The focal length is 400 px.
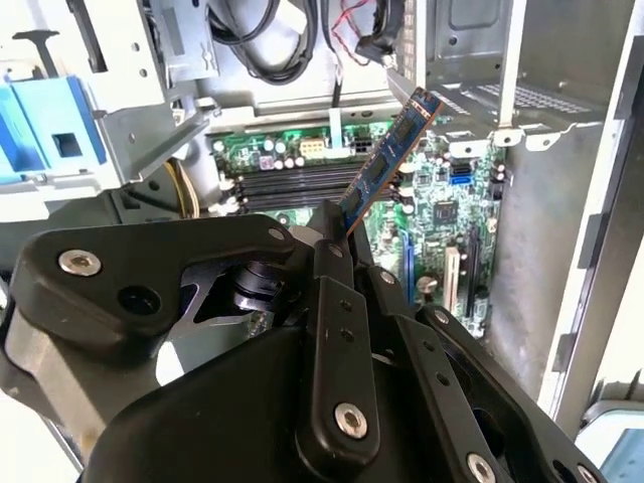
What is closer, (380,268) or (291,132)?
(380,268)

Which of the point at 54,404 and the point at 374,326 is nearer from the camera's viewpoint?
the point at 54,404

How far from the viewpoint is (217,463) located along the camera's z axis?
0.180 feet

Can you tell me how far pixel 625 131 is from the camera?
0.17m

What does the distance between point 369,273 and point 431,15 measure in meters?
0.26

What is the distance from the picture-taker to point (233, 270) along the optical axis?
105 millimetres

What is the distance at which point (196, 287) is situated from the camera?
9.2 centimetres

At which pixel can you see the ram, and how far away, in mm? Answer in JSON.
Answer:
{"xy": [387, 162], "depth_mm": 138}

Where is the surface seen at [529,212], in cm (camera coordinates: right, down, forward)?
(16.1, -2.2, 30.5)

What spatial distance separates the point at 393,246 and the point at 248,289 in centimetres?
28.3

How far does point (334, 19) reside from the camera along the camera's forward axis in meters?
0.30

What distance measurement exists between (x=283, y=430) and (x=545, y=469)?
52 millimetres

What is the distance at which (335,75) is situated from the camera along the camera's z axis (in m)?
0.32

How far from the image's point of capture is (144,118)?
0.23 meters

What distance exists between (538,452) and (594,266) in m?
0.16

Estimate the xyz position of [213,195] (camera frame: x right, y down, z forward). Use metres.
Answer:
(-0.098, -0.041, 0.363)

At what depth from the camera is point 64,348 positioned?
65mm

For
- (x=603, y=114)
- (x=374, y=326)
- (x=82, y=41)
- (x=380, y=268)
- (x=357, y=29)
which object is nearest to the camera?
(x=374, y=326)
